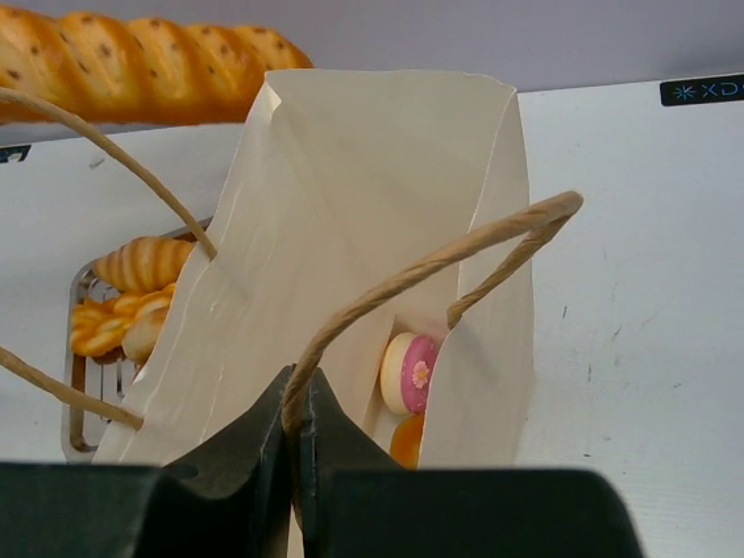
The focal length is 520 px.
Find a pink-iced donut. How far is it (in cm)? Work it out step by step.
Location: (408, 359)
Endpoints: (397, 414), (415, 334)
Apparent span = √((415 − 397)² + (414 − 334)²) = 82 px
True span ≈ 6.8 cm
Distance from the camera = focal length × true span ÷ apparent span = 520 × 6.8 ÷ 82 = 43.1 cm
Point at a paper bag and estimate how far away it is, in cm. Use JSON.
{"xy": [362, 170], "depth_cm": 25.8}
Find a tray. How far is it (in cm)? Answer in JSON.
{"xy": [107, 379], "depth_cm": 58.0}
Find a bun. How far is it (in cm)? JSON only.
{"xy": [142, 70], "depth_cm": 37.1}
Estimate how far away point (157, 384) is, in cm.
21.4
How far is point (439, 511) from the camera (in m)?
0.033
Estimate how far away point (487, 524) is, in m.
0.033
